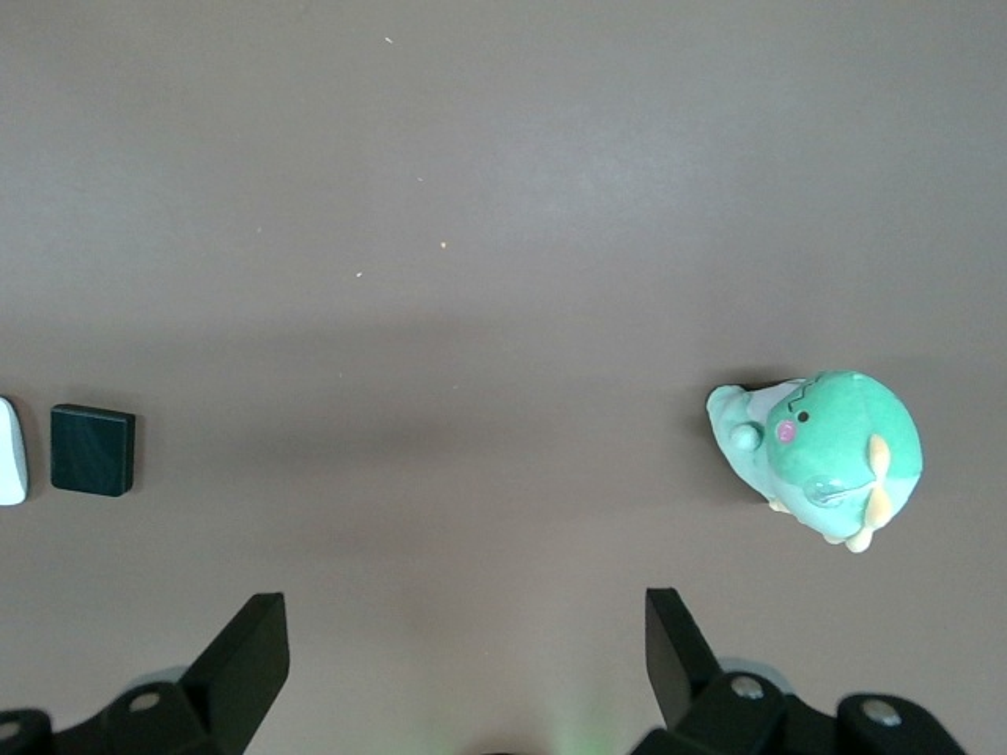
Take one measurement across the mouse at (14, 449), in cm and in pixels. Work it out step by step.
Real span ≈ 9.7 cm
Endpoints: (14, 409), (14, 504)
Span in the image = 504 - 409 = 95 px
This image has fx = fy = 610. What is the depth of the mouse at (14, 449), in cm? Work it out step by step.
Distance from the camera = focal length * real span / span in the image = 610 * 9.7 / 95 = 62.3 cm
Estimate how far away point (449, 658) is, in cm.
65.7
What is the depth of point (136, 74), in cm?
52.8
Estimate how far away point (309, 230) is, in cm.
55.6
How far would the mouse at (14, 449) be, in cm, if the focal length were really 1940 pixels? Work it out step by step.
Distance from the camera = focal length * real span / span in the image = 1940 * 9.7 / 95 = 198.1 cm
